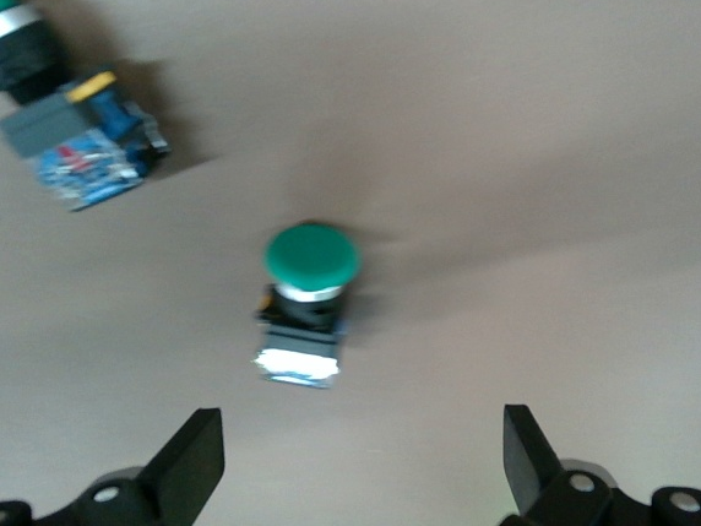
How far is the fingertip position from the green-capped button at (309,293)? Use cm. Roughly is fine. Don't use digits. Six centimetres.
